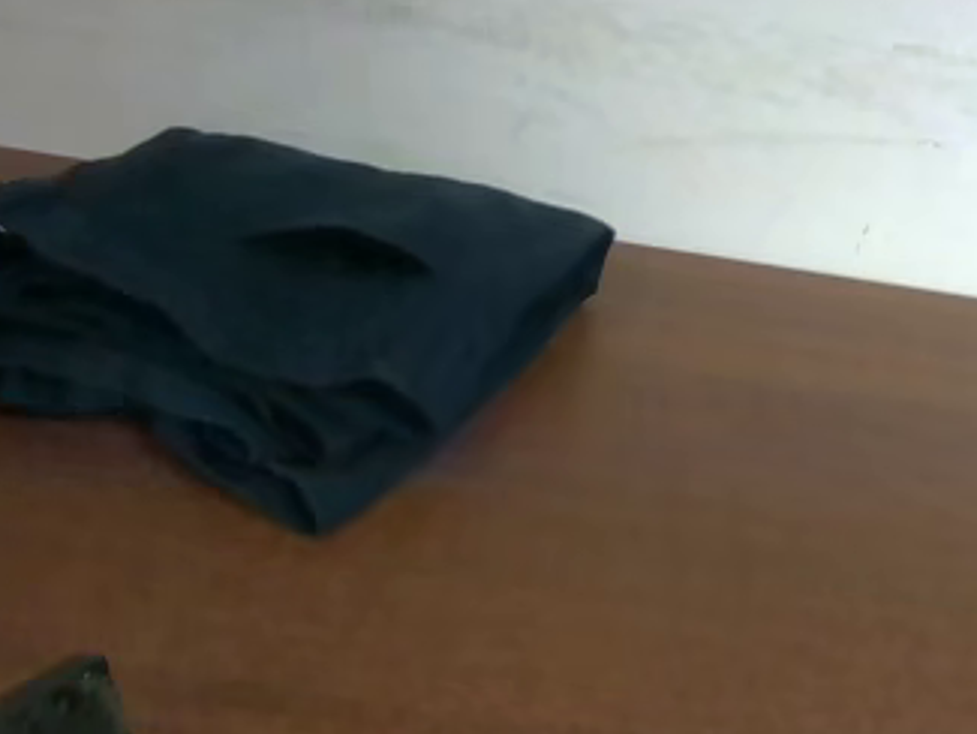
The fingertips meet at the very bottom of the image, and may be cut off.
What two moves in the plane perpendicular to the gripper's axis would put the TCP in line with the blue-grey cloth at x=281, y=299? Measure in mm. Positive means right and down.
-144, 93

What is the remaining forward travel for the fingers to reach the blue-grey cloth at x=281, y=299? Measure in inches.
12.8

